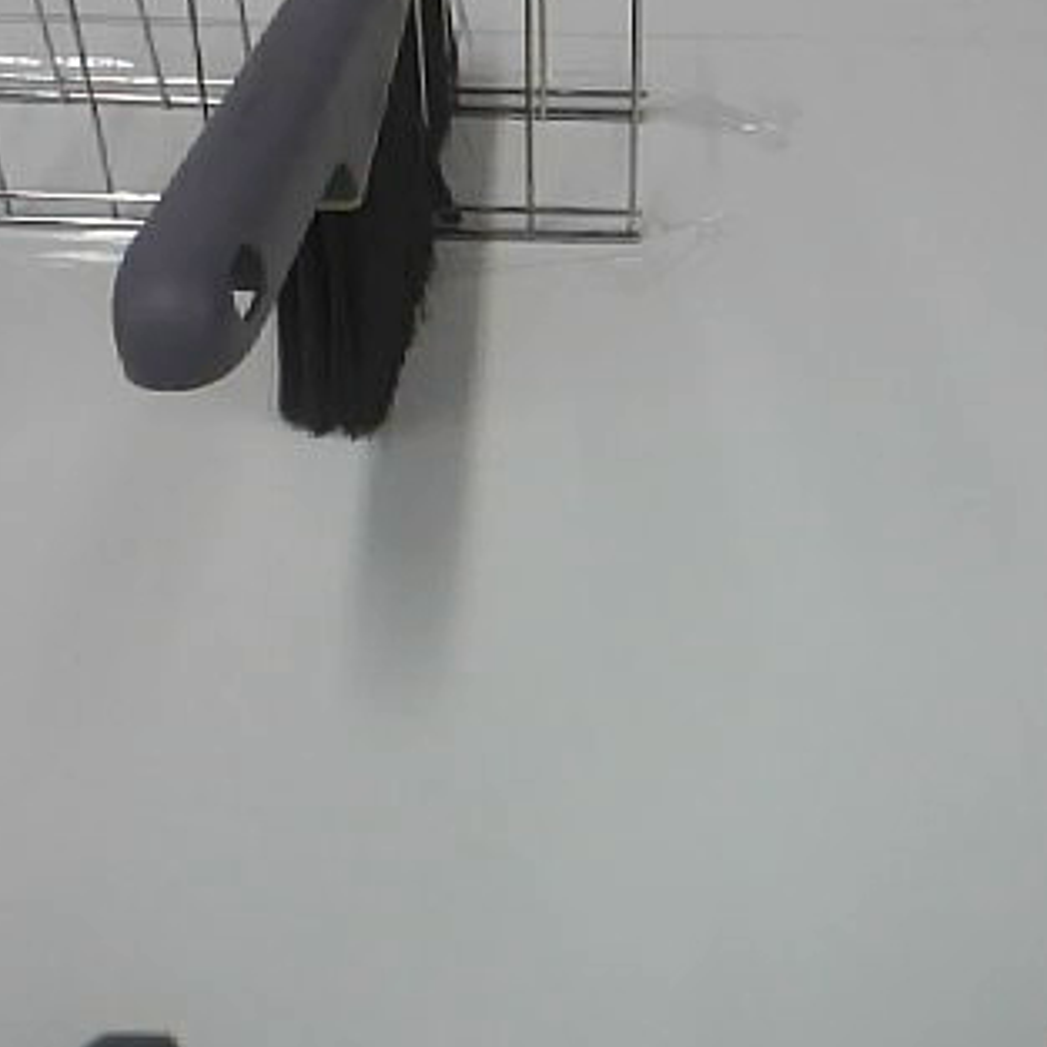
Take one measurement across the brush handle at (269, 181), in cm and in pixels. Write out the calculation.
Actual span ≈ 3.1 cm
Edges: (198, 136), (316, 211)
Span in the image = sqrt((316 - 198)^2 + (211 - 136)^2) = 140 px
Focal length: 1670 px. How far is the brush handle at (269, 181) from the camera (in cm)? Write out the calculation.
Depth = focal length * actual span / span in the image = 1670 * 3.1 / 140 = 37.0 cm
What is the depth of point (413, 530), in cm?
50.0
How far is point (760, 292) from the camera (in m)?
0.58
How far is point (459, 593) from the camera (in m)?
0.48
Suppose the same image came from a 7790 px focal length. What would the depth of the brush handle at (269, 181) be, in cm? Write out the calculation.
Depth = focal length * actual span / span in the image = 7790 * 3.1 / 140 = 172.5 cm
